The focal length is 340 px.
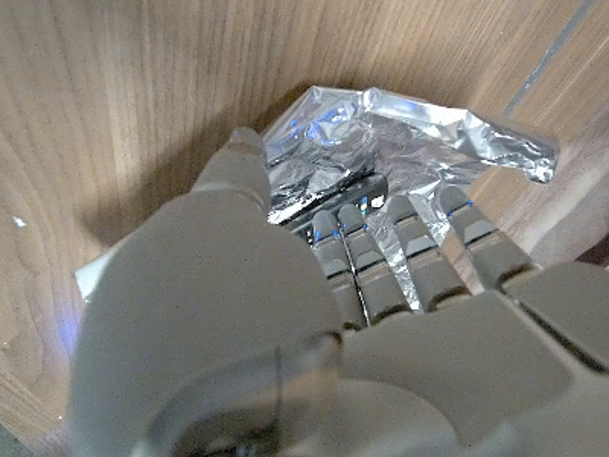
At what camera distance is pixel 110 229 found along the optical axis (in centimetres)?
21.4

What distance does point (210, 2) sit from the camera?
148mm

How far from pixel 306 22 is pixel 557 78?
1.067 feet

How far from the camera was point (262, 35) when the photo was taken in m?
0.168

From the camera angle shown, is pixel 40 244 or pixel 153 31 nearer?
pixel 153 31

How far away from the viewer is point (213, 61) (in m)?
0.167

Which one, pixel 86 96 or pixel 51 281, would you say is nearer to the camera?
pixel 86 96

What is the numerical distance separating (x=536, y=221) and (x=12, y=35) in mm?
682

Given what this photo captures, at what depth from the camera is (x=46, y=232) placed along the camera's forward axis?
19.5cm

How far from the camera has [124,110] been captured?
166 mm

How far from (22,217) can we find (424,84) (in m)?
0.258

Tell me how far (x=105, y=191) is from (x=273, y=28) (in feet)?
0.389

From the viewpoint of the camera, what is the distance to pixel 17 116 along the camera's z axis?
14.9 centimetres

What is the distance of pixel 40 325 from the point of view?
0.247 m

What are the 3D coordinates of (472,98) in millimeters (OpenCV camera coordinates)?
(153, -109, 294)

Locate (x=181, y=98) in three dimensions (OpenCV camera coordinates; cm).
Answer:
(-5.9, -5.9, 17.4)

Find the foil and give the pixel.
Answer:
(398, 137)

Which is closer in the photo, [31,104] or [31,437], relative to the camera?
[31,104]
